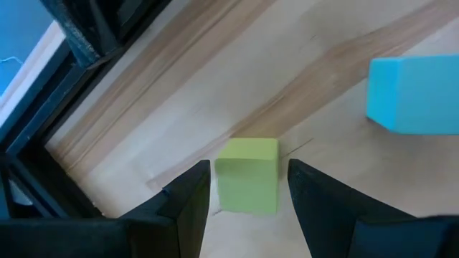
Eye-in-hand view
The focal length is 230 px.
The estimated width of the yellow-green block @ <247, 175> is 2.9 cm.
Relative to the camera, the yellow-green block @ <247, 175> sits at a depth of 11.1 cm.
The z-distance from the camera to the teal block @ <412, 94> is 8.5 cm.
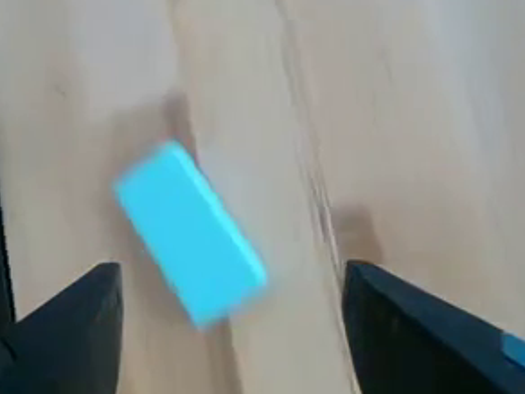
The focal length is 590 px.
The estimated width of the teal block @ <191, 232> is 3.2 cm.
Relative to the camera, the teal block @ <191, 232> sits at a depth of 20.4 cm.
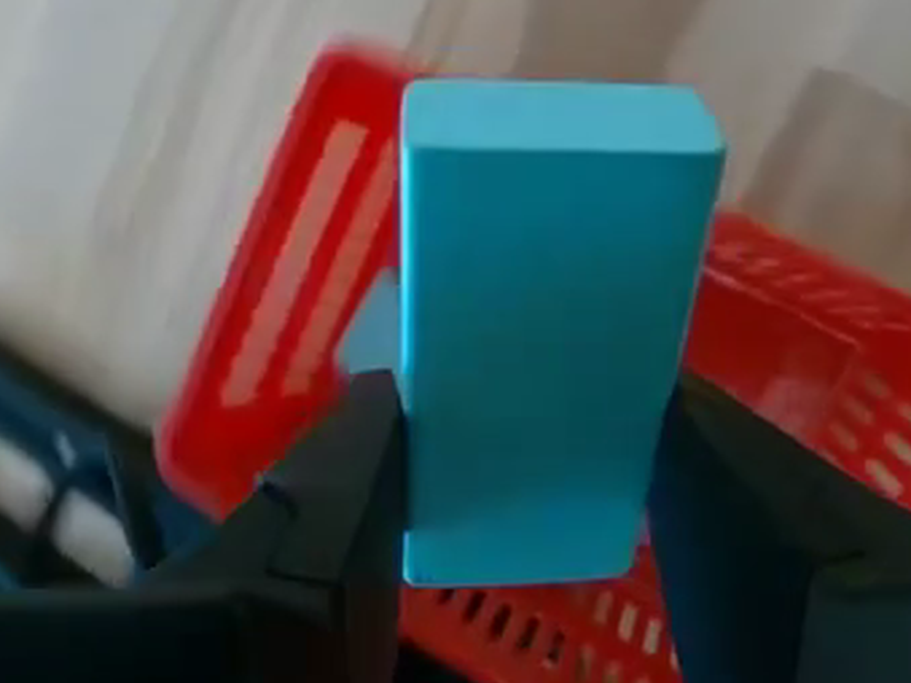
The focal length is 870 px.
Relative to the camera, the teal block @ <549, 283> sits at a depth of 8.5 cm.
